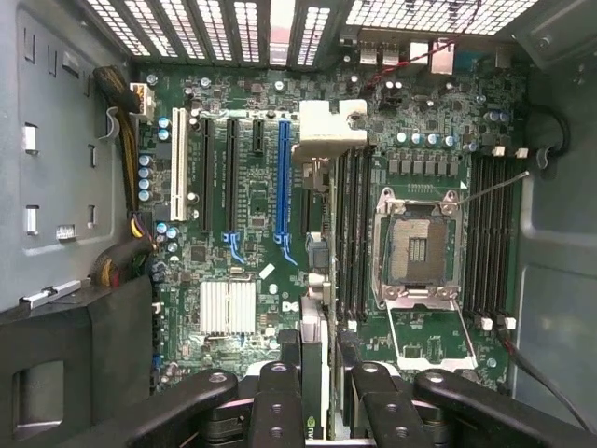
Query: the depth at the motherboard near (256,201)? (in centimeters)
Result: 29.8
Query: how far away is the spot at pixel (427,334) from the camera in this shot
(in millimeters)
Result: 316
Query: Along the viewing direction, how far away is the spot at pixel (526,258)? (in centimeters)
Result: 31.0
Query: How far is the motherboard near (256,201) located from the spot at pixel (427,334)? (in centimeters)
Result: 18.6
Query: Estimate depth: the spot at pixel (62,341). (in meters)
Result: 0.170
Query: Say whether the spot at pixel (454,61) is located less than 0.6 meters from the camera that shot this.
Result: Yep
